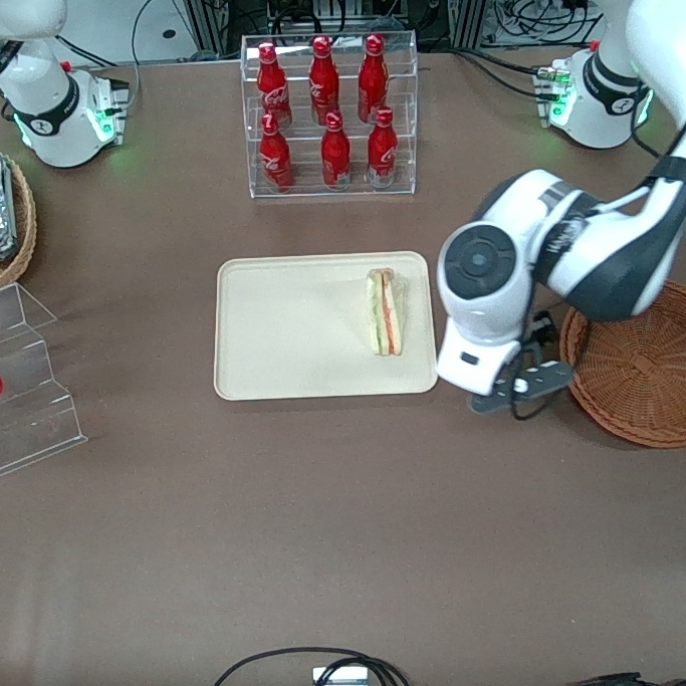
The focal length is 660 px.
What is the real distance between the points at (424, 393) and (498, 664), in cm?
40.8
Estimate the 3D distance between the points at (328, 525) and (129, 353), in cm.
45.3
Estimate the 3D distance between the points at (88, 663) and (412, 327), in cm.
71.3
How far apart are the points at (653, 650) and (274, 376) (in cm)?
68.9
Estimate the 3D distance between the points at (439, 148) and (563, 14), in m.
1.31
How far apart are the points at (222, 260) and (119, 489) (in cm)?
43.1
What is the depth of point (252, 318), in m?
1.16
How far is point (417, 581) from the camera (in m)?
0.99
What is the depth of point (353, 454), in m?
1.06
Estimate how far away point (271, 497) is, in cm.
104.3
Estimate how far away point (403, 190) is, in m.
1.24
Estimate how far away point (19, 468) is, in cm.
107.8
